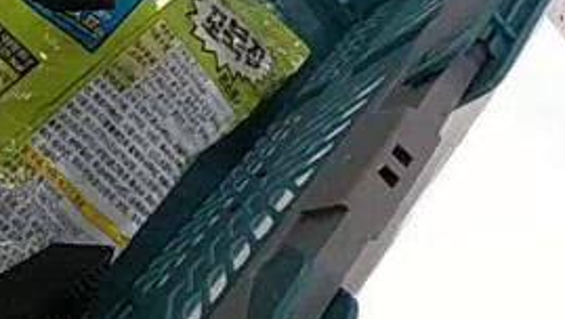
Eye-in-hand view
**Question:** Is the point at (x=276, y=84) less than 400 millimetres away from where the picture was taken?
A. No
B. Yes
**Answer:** B

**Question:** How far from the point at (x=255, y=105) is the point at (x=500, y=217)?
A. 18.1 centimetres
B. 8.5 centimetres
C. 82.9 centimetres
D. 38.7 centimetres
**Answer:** A

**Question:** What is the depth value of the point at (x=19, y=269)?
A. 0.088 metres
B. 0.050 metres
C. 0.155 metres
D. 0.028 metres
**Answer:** C

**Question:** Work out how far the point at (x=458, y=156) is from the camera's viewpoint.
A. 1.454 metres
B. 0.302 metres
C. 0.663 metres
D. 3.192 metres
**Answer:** B

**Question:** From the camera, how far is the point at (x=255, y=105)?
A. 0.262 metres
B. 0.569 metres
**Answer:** A

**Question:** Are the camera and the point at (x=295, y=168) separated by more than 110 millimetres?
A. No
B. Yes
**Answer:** B

